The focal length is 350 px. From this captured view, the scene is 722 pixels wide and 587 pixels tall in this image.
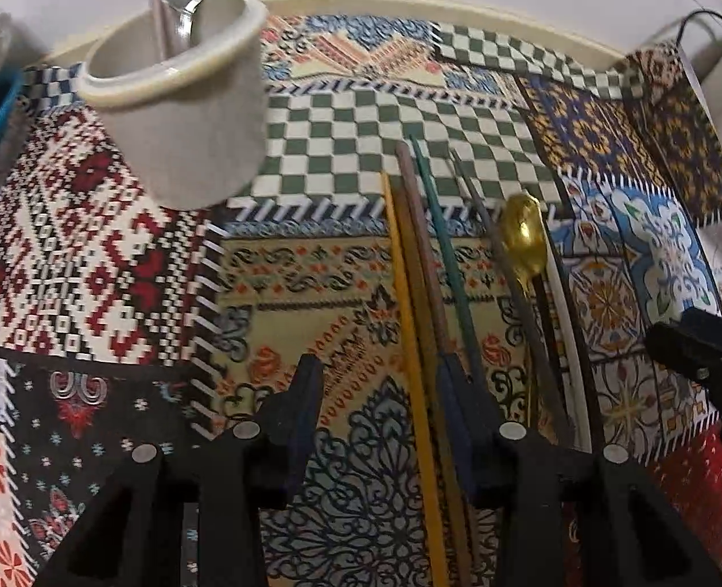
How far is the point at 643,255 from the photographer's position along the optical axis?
19.3 centimetres

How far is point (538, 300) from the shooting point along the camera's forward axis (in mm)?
175

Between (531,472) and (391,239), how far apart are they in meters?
0.135

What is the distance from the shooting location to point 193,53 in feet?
0.311

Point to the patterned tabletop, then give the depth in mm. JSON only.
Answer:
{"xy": [92, 262], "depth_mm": 159}

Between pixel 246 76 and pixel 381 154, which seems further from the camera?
pixel 381 154

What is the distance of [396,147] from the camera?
20.1cm

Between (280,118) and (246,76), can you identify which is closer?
(246,76)

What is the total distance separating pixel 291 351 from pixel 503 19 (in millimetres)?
333

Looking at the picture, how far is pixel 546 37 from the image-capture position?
248 mm

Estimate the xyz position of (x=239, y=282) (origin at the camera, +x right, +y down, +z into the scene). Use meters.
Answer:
(-0.059, -0.005, 0.164)

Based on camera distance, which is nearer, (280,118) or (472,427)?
(472,427)

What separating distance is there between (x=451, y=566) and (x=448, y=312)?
4.92 inches

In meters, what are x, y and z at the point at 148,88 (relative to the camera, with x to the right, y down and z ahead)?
(-0.077, -0.071, 0.093)

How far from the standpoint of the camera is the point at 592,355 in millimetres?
165

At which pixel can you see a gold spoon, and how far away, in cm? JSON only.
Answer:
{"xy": [523, 238], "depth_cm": 17.1}

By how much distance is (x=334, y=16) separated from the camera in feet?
0.739

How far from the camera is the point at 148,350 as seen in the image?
147 millimetres

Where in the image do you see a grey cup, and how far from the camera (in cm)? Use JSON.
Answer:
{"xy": [179, 95], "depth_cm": 10.4}

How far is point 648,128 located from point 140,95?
422 millimetres
